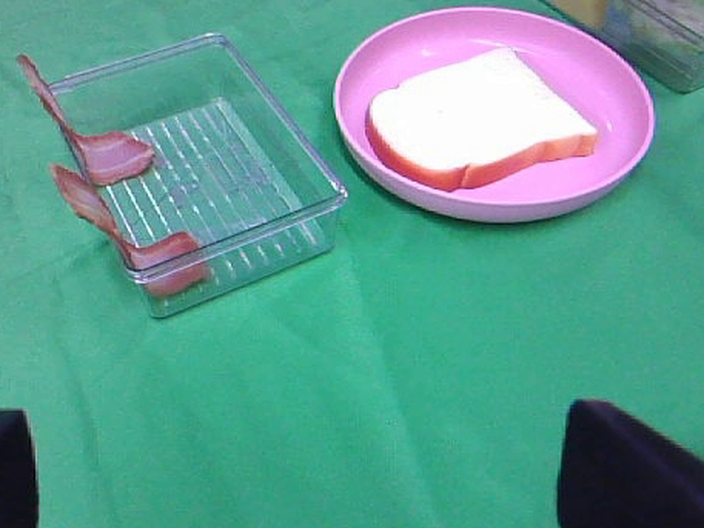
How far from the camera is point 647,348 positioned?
1.420 ft

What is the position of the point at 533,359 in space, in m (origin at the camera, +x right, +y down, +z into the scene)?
(0.099, 0.052, 0.425)

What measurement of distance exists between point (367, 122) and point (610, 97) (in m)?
0.171

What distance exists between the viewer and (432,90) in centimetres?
53.3

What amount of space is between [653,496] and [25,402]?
1.212 feet

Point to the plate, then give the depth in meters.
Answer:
(609,154), 0.521 meters

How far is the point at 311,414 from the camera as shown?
0.398 metres

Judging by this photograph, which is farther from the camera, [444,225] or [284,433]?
[444,225]

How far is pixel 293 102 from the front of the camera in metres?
0.566

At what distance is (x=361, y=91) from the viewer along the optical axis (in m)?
0.551

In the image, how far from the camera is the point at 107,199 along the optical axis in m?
0.494

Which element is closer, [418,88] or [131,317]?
[131,317]

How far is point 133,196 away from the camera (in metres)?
0.497

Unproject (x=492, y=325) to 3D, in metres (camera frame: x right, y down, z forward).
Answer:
(0.079, 0.035, 0.439)

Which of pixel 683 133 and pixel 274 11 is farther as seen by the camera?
pixel 274 11

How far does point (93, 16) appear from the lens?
635 millimetres

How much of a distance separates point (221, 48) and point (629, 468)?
0.484 metres

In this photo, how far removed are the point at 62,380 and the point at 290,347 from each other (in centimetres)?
12.6
